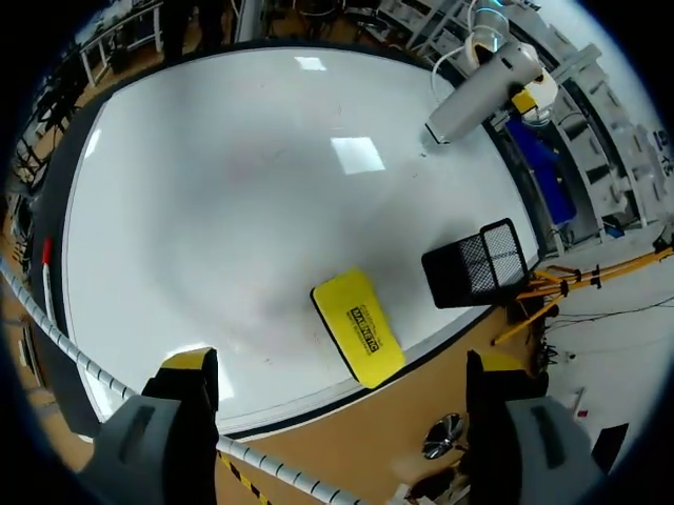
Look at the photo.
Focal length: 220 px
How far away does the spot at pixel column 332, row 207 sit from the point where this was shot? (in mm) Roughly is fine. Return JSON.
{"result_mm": 238}

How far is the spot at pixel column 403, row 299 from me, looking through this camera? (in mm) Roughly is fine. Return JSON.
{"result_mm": 241}

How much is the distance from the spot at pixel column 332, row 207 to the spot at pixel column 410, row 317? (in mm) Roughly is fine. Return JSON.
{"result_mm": 151}

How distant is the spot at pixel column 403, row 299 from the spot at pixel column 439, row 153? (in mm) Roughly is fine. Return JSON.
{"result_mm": 260}

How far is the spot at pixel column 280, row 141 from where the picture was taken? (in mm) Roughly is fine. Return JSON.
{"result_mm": 237}

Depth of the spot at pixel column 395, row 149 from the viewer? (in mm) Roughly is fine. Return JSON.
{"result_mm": 290}

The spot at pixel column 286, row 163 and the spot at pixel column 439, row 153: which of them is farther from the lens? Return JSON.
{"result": "spot at pixel column 439, row 153"}

